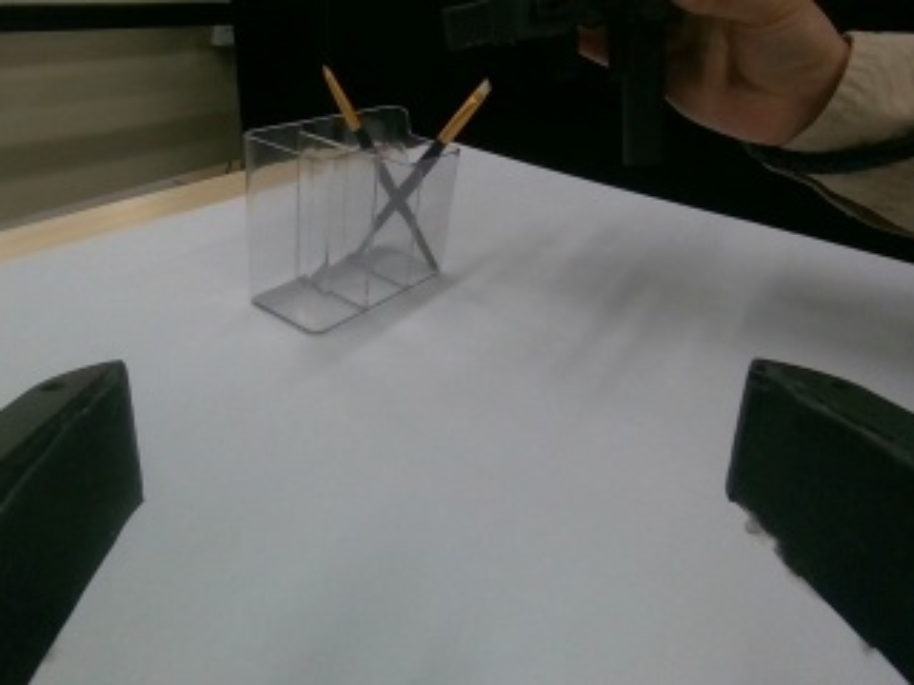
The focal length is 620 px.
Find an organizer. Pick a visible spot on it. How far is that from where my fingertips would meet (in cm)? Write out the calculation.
Where the fingertips would meet: at (424, 384), depth ≈ 11.4 cm
Organizer: at (352, 215), depth ≈ 32.7 cm
Forward = object depth − fingertip depth = 32.7 − 11.4 = 21.3 cm
Right of the fingertips ≈ -2.0 cm
Down from the fingertips ≈ -7.5 cm
Total distance = √(forward² + right² + down²) = √(21.3² + (-2.0)² + (-7.5)²) = 22.7 cm
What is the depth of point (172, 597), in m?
0.205
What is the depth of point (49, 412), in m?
0.071
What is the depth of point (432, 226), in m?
0.393
